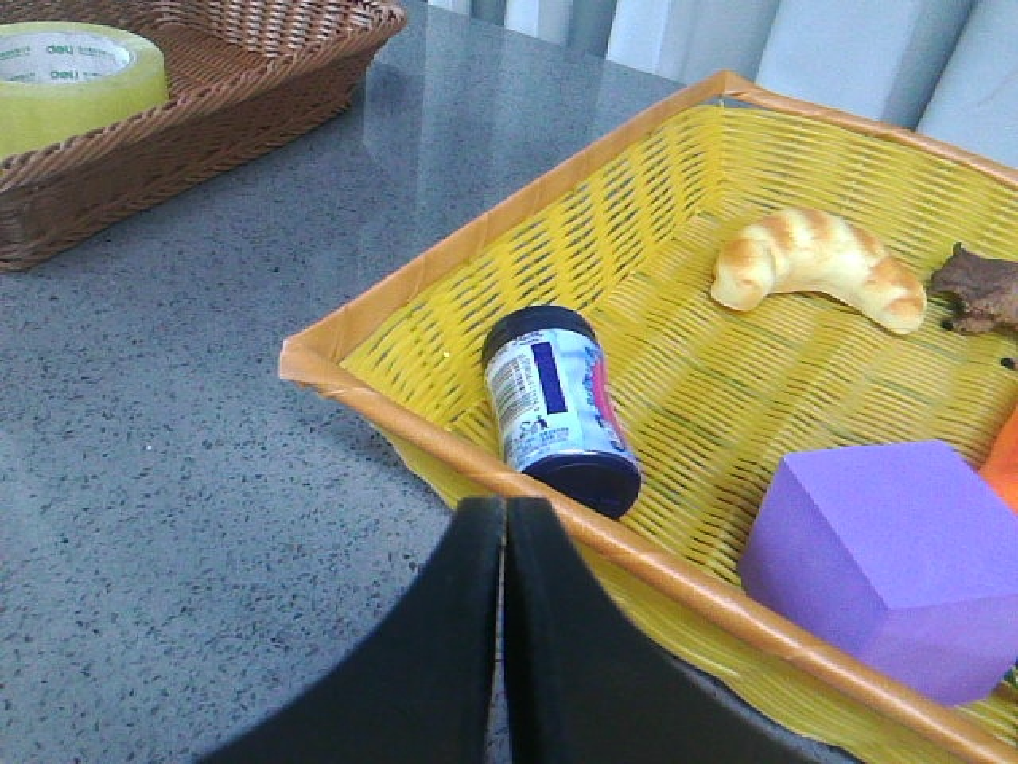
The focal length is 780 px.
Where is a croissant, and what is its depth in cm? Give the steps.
Location: (797, 250)
Opposite edges: (721, 251), (919, 280)
Apparent span = sqrt((919 - 721)**2 + (280 - 251)**2) = 200 px
Real span ~ 10.4 cm
Depth = focal length * real span / apparent span = 780 * 10.4 / 200 = 40.6 cm
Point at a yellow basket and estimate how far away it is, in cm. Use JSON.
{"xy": [613, 237], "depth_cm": 40.8}
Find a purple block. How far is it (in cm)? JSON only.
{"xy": [882, 548], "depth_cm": 22.8}
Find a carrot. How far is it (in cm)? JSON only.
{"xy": [998, 470], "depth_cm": 30.3}
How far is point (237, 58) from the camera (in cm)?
57.8
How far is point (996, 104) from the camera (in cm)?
58.2
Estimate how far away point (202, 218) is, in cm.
43.3
